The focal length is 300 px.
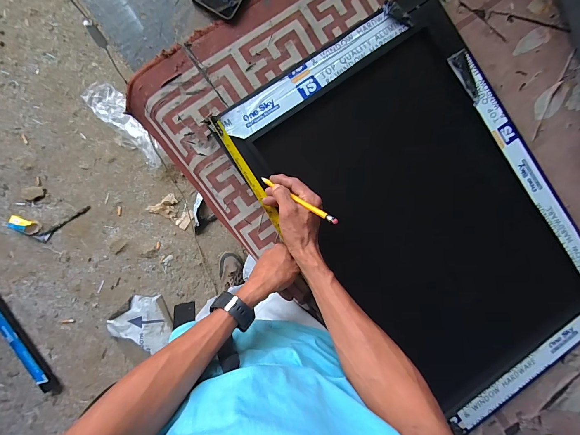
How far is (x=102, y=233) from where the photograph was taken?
1166 millimetres

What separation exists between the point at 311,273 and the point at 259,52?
38.3 cm

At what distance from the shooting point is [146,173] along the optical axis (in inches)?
46.86

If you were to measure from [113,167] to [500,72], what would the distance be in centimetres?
125.6

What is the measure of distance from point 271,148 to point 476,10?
45.5cm

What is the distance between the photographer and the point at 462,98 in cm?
52.9

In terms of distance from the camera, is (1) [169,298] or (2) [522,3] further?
(1) [169,298]

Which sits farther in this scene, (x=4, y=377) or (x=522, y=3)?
(x=4, y=377)

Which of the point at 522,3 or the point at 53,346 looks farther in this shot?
the point at 53,346

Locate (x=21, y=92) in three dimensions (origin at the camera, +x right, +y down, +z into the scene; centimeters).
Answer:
(-103.6, -48.1, 115.5)

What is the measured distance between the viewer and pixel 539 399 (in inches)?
22.66

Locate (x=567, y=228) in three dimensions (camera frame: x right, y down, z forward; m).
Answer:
(0.506, 0.019, 0.548)

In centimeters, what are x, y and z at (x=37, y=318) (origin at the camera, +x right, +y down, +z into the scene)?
(-96.8, 38.7, 114.8)

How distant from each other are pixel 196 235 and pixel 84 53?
829 mm

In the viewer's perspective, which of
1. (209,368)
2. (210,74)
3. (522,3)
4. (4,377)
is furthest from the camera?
(4,377)

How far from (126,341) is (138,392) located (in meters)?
1.06

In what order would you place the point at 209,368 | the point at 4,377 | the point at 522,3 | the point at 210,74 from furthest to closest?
the point at 4,377 → the point at 522,3 → the point at 210,74 → the point at 209,368

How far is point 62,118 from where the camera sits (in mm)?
1164

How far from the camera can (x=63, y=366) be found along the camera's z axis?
1.14 metres

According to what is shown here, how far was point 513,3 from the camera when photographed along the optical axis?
555 mm

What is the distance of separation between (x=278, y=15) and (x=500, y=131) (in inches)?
17.36

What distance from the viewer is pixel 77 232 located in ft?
3.83

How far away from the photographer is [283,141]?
522 mm
